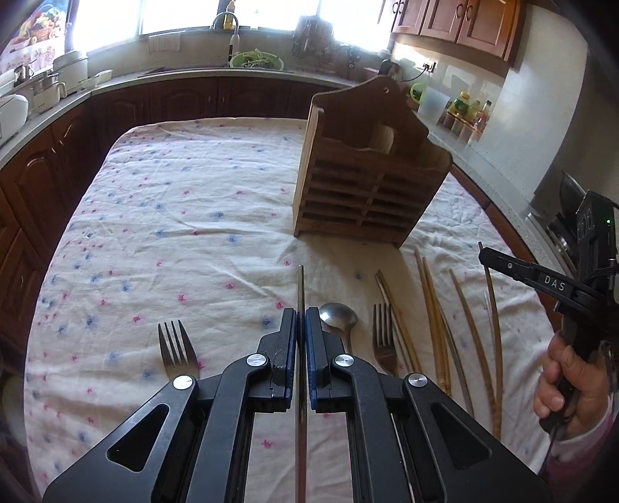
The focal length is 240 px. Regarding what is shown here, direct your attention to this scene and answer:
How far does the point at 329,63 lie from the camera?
3.833 ft

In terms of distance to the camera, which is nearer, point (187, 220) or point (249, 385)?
point (249, 385)

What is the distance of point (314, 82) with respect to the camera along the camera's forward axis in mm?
965

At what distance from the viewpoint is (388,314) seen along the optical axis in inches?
8.69

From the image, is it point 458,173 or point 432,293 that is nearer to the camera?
point 432,293

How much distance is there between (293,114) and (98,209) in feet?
3.641

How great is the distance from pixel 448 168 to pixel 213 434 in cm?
27.0

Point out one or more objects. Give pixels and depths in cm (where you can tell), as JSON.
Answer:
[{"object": "white flowered cloth", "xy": [174, 216], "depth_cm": 25.1}, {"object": "wooden slatted utensil holder", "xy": [368, 181], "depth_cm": 21.7}, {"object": "sink", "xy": [233, 41]}, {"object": "thin metal chopstick", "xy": [301, 286]}, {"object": "spoon", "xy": [338, 315], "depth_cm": 20.9}]

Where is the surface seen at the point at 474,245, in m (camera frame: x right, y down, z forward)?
(0.313, -0.016, 0.338)

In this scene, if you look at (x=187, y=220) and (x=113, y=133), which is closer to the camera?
(x=187, y=220)

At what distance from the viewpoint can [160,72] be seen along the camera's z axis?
772 millimetres

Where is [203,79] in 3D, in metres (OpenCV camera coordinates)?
(-0.438, -0.815, 0.830)

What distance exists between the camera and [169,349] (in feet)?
0.509

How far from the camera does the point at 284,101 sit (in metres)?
1.022

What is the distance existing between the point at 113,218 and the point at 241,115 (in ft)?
3.406

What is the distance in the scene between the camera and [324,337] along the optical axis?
3.40 inches

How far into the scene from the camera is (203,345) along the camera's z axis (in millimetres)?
170

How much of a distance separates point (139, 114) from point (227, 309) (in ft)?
4.060
